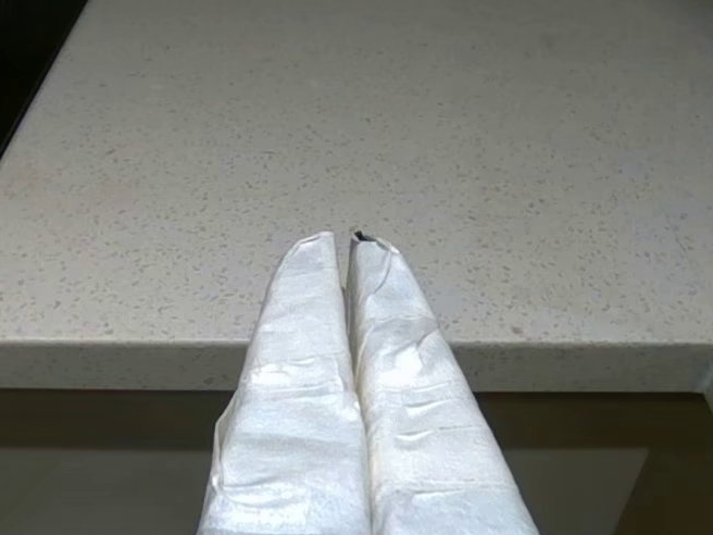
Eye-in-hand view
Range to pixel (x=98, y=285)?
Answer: 0.359 m
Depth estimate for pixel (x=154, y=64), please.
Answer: 0.522 m
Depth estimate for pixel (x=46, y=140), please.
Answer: 0.447 m
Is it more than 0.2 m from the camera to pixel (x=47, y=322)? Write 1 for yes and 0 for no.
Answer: 1
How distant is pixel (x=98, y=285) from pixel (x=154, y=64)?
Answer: 0.232 m
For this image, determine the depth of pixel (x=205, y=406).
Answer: 0.370 m
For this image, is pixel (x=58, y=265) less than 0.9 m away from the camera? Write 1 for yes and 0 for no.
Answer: 1
